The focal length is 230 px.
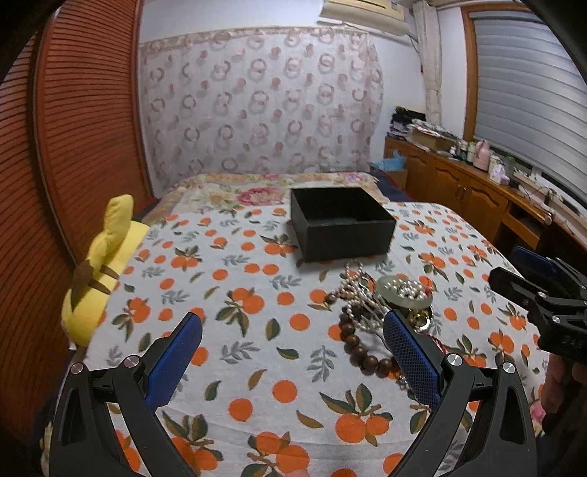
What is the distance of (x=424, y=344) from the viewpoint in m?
0.073

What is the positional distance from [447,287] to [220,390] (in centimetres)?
29.8

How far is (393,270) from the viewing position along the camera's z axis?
0.937 ft

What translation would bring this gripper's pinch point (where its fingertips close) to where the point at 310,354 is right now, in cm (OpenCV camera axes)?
(1.6, 6.1, 6.1)

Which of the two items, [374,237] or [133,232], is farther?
[133,232]

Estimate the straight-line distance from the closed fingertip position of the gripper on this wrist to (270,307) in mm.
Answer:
113

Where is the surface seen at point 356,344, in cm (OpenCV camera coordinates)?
(5.9, 8.7, 19.1)

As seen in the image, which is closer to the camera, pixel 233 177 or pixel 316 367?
pixel 316 367

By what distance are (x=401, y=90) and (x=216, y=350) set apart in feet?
8.601

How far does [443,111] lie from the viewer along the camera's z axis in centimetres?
151.6

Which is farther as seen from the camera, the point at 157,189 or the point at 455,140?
the point at 157,189

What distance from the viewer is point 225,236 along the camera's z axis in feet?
1.143

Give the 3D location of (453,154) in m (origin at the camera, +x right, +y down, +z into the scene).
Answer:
(1.330, -0.793, 1.397)

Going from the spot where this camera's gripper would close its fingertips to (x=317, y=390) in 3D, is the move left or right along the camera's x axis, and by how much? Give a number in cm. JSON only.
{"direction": "right", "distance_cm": 2.0}

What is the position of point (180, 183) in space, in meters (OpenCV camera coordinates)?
(-0.699, -0.413, 1.239)

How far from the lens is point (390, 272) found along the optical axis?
28.3cm

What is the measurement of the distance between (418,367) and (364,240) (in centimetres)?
23.4

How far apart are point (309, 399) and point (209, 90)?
2207 mm

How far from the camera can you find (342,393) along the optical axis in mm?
159

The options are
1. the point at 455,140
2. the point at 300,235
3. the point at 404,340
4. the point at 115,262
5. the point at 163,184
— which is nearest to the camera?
the point at 404,340

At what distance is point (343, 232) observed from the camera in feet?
0.906

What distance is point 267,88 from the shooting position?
1.636 meters

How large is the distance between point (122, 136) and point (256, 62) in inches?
55.59

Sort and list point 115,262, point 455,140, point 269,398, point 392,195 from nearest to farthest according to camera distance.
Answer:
point 269,398 < point 115,262 < point 392,195 < point 455,140

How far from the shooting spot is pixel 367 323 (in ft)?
0.722

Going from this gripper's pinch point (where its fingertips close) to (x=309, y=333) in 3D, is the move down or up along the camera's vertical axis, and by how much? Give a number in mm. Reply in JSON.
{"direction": "down", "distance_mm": 47}

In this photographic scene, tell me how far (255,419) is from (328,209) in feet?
1.100
